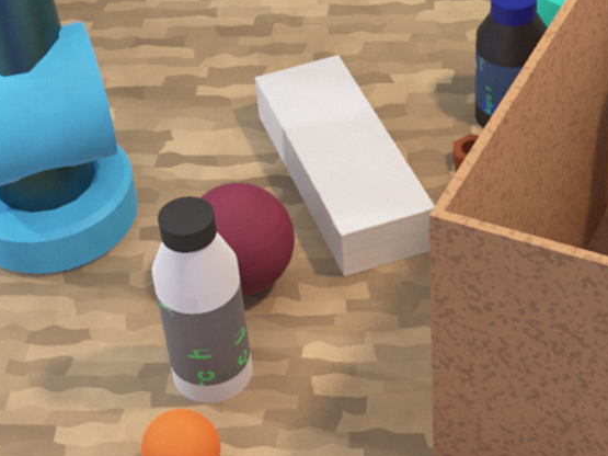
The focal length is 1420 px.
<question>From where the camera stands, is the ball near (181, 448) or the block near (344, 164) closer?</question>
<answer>The nearer to the camera, of the ball near (181, 448) and the block near (344, 164), is the ball.</answer>
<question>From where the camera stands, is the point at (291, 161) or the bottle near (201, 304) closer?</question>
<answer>The nearer to the camera, of the point at (291, 161) and the bottle near (201, 304), is the bottle near (201, 304).</answer>
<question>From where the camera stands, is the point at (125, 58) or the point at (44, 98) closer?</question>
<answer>The nearer to the camera, of the point at (125, 58) and the point at (44, 98), is the point at (44, 98).</answer>
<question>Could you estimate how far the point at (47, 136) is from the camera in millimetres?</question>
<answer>The photo places the point at (47, 136) at a depth of 844mm.</answer>
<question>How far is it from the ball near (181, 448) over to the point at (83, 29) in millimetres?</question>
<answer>The real-world distance between the ball near (181, 448) and the point at (83, 29) is approximately 272mm.</answer>
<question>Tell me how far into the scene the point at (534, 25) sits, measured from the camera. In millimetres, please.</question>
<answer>The distance between the camera and the point at (534, 25) comes out to 921mm.</answer>
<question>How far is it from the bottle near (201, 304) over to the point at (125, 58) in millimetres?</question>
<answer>Measured point to point, the bottle near (201, 304) and the point at (125, 58) are 358mm apart.</answer>
